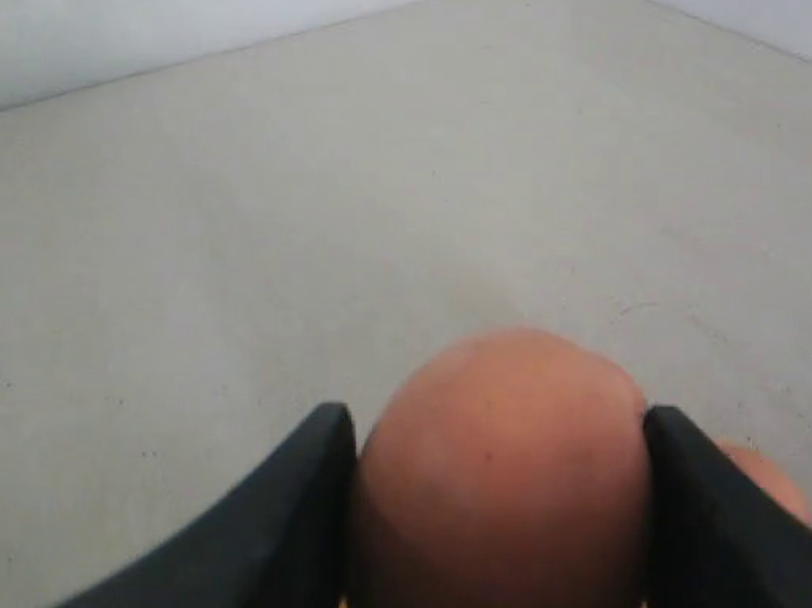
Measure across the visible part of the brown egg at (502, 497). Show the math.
Real size ≈ 3.7 cm
Opposite edges: (353, 497), (648, 497)
Apparent size = 648 - 353 = 295 px
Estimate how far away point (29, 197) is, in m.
0.433
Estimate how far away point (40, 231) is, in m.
0.402
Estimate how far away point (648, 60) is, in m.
0.527
